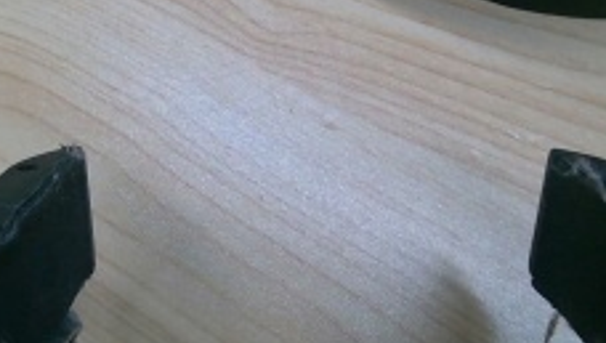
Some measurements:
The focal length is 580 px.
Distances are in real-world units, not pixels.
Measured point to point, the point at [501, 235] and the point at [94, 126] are four inches apart.
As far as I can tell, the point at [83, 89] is five inches from the camera.
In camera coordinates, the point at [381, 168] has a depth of five inches.
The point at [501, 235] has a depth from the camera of five inches.
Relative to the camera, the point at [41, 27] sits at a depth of five inches.
